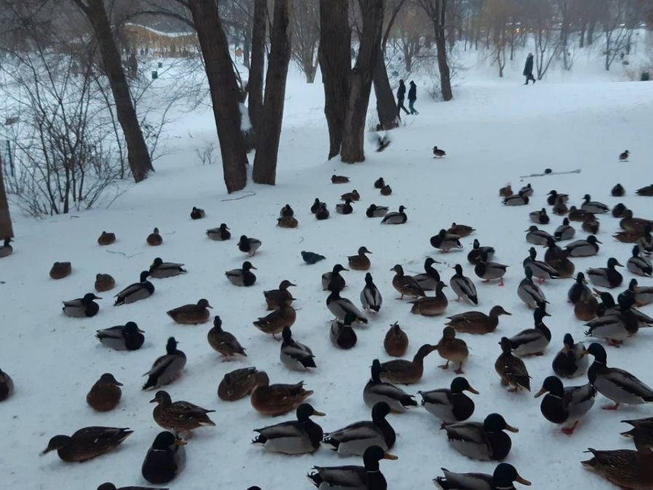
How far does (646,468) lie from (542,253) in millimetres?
4797

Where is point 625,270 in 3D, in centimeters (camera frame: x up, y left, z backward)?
(-29, -346, -685)

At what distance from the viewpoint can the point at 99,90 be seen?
14325 millimetres

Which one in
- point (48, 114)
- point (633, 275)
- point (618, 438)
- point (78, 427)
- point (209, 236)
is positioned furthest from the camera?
point (48, 114)

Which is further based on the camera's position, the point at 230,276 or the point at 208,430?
the point at 230,276

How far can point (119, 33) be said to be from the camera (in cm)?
1839

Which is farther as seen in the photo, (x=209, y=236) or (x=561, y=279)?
(x=209, y=236)

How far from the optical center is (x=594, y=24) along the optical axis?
54321 millimetres

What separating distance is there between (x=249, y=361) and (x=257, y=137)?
8.35 m

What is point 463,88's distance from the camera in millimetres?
30131

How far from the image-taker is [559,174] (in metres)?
12.9

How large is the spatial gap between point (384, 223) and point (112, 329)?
193 inches

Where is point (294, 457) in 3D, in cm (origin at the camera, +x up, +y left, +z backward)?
(-137, 21, -395)

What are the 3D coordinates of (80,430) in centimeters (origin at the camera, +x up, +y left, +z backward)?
(-122, 161, -412)

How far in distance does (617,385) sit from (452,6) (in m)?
37.0

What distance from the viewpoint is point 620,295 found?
525 cm

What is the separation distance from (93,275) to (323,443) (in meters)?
5.08

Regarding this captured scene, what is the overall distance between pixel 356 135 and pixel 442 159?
231 centimetres

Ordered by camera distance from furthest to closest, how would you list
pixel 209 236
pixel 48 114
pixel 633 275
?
pixel 48 114 > pixel 209 236 > pixel 633 275

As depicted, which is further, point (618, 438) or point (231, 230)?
point (231, 230)

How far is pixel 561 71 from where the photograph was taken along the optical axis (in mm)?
47805

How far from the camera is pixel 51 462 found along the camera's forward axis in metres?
4.16

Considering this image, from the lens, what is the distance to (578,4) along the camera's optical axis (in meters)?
53.8
